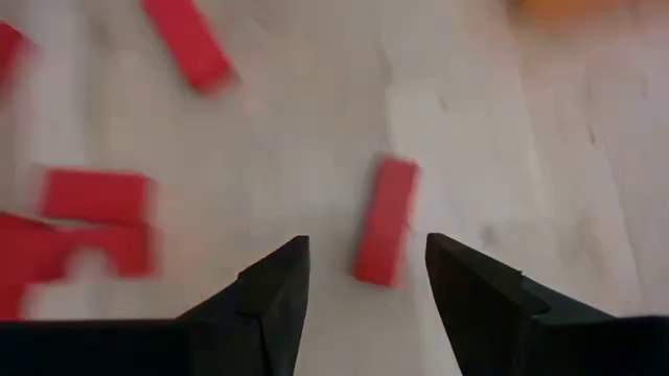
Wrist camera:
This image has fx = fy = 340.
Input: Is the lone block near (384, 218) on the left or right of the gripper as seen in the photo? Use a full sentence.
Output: Relative to my fingers, the lone block near (384, 218) is on my right.
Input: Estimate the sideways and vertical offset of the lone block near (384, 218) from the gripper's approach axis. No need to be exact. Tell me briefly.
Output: You'd move 2 cm right and 3 cm down.
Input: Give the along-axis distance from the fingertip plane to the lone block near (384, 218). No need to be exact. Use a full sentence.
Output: The along-axis distance from the fingertips to the lone block near (384, 218) works out to 8 cm.
